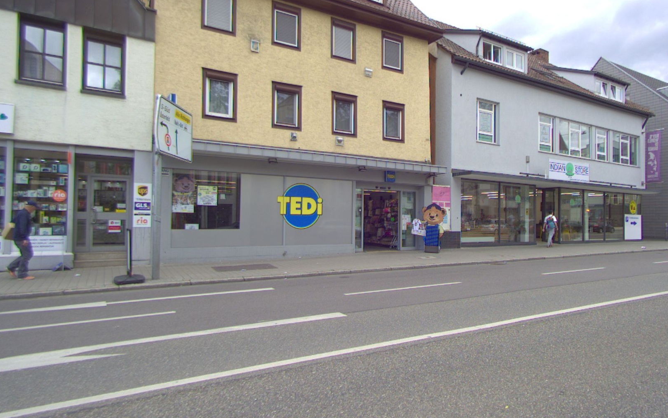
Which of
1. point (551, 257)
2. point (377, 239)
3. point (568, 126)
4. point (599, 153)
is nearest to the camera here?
point (551, 257)

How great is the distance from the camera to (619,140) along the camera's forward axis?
26324 mm

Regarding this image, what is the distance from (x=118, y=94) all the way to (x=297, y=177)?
5.68 m

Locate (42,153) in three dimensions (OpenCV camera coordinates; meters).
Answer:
(-8.58, -1.56, 12.58)

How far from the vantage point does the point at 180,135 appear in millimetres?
10637

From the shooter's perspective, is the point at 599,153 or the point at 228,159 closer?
the point at 228,159

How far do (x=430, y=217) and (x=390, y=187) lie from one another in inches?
78.7

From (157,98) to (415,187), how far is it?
10723 millimetres

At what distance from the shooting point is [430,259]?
12.9 metres

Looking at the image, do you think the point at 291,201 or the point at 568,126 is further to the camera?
the point at 568,126

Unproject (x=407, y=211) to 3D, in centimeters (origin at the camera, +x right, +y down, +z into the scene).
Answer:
(305, 11, 1676)

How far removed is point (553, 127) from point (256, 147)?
54.5ft

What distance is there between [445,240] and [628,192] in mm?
17074

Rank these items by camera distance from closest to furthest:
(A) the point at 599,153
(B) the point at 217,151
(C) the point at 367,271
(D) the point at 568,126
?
(C) the point at 367,271 → (B) the point at 217,151 → (D) the point at 568,126 → (A) the point at 599,153

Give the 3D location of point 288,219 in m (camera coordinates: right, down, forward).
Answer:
(-1.55, 0.34, 14.07)

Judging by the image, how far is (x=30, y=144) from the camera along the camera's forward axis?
1092 cm

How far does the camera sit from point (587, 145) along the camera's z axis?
22757 mm

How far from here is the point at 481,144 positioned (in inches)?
726

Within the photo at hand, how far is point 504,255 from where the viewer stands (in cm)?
1437

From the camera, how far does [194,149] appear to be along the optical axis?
40.3ft

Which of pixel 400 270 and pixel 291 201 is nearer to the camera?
pixel 400 270

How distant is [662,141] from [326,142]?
26747 millimetres

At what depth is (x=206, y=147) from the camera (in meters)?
12.0
